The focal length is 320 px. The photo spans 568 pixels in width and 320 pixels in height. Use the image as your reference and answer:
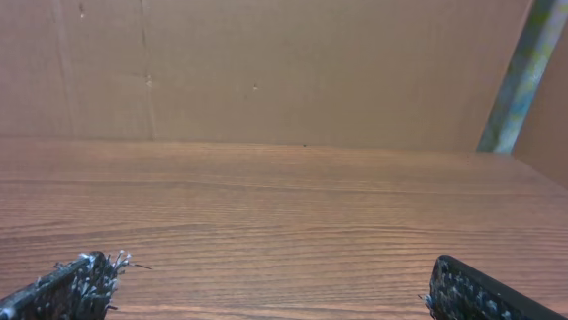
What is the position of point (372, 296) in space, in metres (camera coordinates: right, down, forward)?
(0.087, 0.134, 0.320)

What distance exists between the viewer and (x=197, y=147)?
599 mm

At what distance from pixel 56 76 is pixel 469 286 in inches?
26.57

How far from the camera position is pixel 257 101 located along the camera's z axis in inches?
23.60

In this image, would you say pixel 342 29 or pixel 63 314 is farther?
pixel 342 29

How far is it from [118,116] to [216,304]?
0.440 metres

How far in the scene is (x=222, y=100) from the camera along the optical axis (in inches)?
23.37

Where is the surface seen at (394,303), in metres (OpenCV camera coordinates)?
(0.106, 0.138, 0.314)

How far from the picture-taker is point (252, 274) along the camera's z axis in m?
0.332

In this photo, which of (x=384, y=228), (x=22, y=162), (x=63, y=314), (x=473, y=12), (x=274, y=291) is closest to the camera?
(x=63, y=314)

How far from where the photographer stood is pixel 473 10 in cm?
55.5

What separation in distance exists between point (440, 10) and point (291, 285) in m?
0.519

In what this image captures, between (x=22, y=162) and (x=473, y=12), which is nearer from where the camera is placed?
(x=22, y=162)

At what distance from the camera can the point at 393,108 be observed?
62.5 centimetres

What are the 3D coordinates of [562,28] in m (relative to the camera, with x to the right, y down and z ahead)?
(0.492, -0.233, 0.569)

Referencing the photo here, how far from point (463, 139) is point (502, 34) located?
0.672ft

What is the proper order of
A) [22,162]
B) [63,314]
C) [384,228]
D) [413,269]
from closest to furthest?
[63,314] < [413,269] < [384,228] < [22,162]

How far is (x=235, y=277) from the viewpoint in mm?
328

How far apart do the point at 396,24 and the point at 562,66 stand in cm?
30.2

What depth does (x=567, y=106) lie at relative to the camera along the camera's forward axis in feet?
1.831

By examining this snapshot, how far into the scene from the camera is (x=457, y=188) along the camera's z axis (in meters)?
0.525

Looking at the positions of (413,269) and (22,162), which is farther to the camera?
(22,162)

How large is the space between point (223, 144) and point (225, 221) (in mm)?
239
